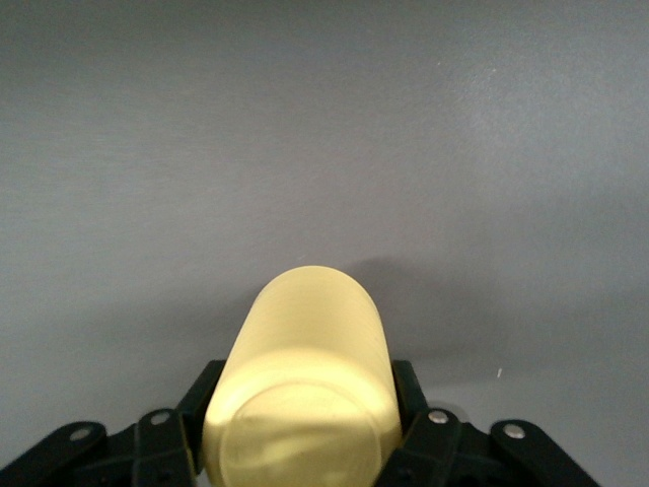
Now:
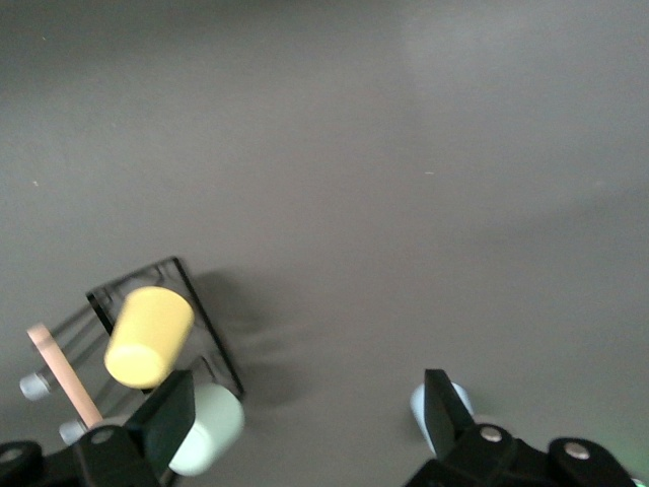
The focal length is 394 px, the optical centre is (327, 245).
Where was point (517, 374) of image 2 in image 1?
out of view
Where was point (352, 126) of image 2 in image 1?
[351, 267]
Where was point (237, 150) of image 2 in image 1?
[124, 291]
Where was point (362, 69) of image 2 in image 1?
[379, 161]
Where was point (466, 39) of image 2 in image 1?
[598, 119]
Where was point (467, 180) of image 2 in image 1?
[579, 392]
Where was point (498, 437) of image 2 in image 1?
on the gripper
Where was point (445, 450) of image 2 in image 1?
on the gripper
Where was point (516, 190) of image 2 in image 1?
out of view
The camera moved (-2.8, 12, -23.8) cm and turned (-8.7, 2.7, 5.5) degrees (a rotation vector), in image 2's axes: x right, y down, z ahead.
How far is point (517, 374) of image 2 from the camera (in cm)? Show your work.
In image 1: out of view, so can't triangulate
Estimated depth ≈ 57.1 cm
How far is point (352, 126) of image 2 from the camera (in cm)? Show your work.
In image 1: (351, 267)
Lens distortion: small
With the camera's turn undone = (351, 267) rotated by (8.7, -2.7, -5.5) degrees = (332, 206)
Disparity in y = 206 − 126 = 80 px
Pixels from centre = 206 − 245 = -39 px
Depth = (focal length × move down − pixels from centre × move ahead) / disparity = (394 × 12 − (-39) × (-23.8)) / 80 = (4728 − 928.2) / 80 = 3799.8 / 80 = 47.5 cm
